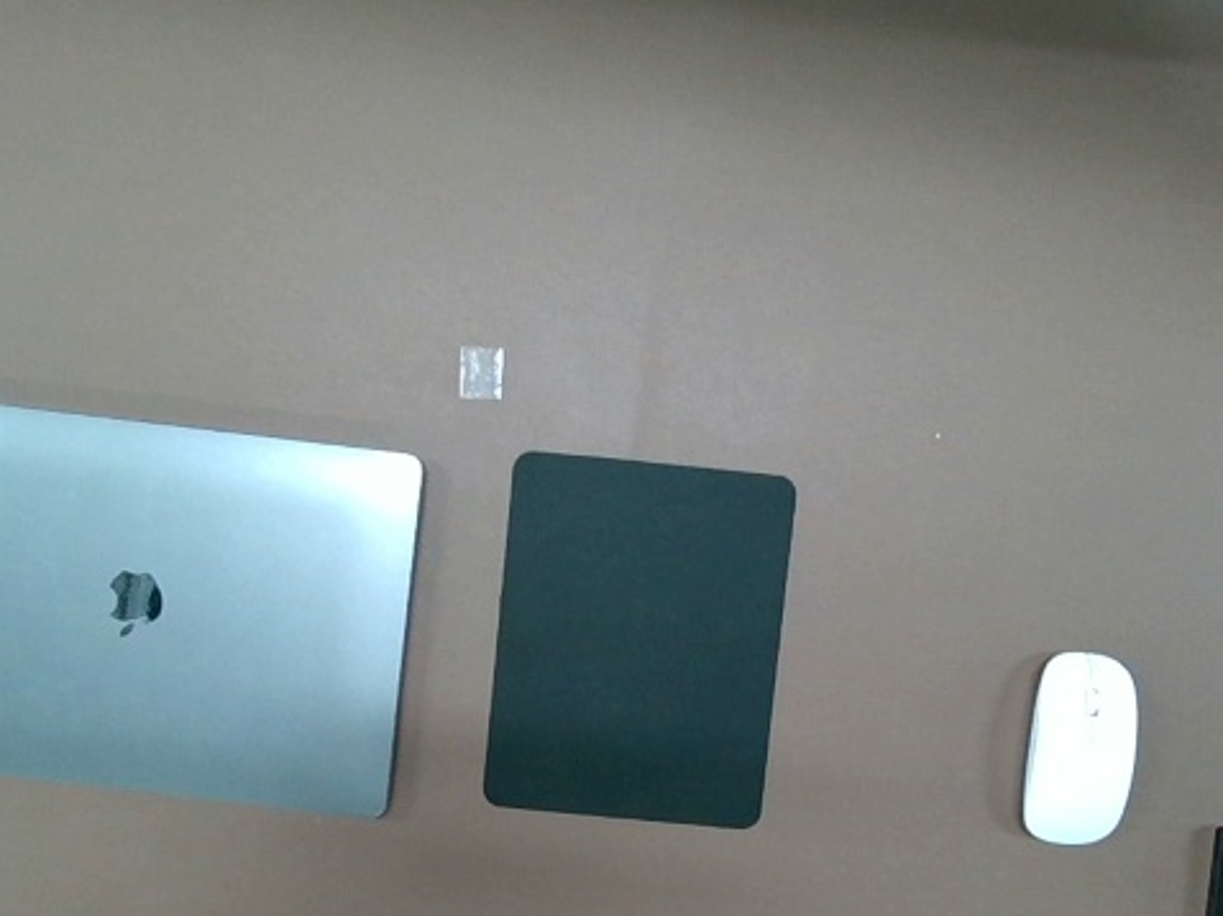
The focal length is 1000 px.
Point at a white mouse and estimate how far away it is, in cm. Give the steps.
Position in the image: (1086, 722)
Opposite edges: (1070, 842), (1094, 654)
Apparent size = √((1094 − 1070)² + (842 − 654)²) = 190 px
Real size ≈ 11.1 cm
Distance from the camera = focal length × real size ÷ apparent size = 1000 × 11.1 ÷ 190 = 58.4 cm
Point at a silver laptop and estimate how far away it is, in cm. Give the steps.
Position in the image: (157, 607)
Opposite edges: (118, 785), (161, 425)
Apparent size = √((161 − 118)² + (785 − 425)²) = 363 px
Real size ≈ 20.9 cm
Distance from the camera = focal length × real size ÷ apparent size = 1000 × 20.9 ÷ 363 = 57.6 cm
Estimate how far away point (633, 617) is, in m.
0.57
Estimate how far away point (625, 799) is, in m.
0.58
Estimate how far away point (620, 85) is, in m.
0.56
